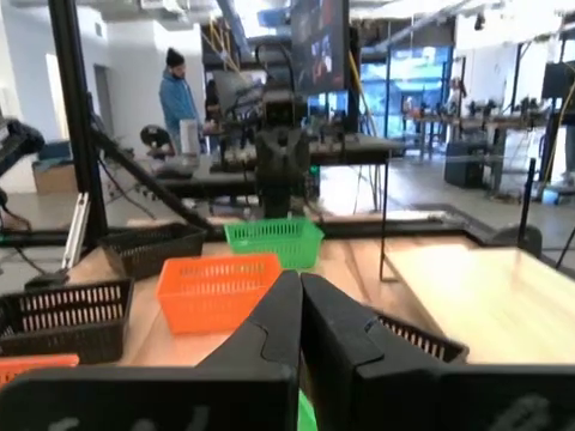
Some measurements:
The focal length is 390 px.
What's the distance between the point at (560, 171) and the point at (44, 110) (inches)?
approximately 214.1 inches
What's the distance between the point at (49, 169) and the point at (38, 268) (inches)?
approximately 157.8 inches
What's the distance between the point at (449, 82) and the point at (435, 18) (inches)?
approximately 29.8 inches
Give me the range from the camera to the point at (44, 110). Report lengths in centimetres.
approximately 409.3 centimetres
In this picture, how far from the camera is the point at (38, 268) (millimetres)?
approximately 686 millimetres
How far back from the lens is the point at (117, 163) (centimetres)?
approximately 72.2 centimetres
